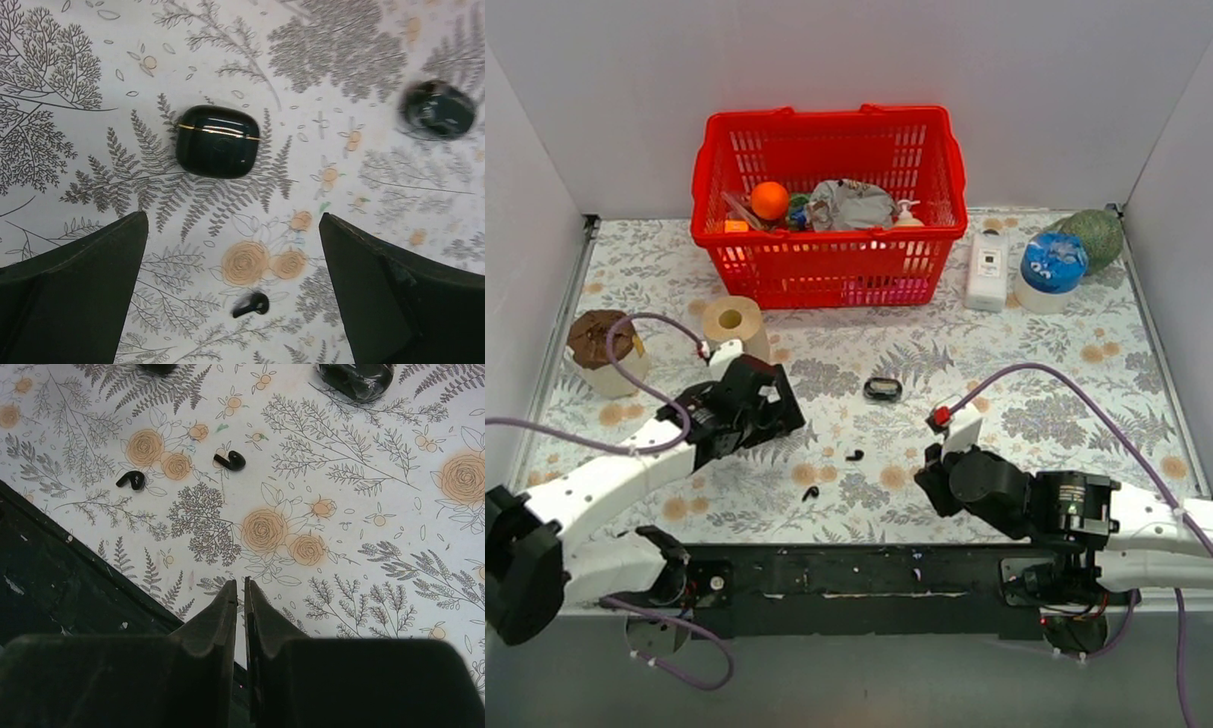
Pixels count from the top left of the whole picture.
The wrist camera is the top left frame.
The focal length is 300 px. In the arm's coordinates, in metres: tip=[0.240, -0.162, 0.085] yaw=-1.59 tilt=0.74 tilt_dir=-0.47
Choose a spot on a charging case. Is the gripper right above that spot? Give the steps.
Charging case: pixel (217, 140)
Where the gripper would land: (200, 190)
Error right in the picture ≈ 0.005 m
Error up in the picture ≈ 0.036 m
Picture right, in the arm's axes = (cos(yaw), sin(yaw)) = (cos(-1.59), sin(-1.59)) = (-0.019, -1.000)
Picture up, in the arm's axes = (-sin(yaw), cos(yaw)) = (1.000, -0.019)
Move = error right · picture right + error up · picture up = 0.005 · (-0.019, -1.000) + 0.036 · (1.000, -0.019) = (0.036, -0.006) m
Target = tip + move = (0.240, -0.162) + (0.036, -0.006) = (0.276, -0.168) m
Length of the move = √(0.036² + (-0.006)²) = 0.036 m
Lined up (within 0.02 m)? 0.036 ≥ 0.02, so no
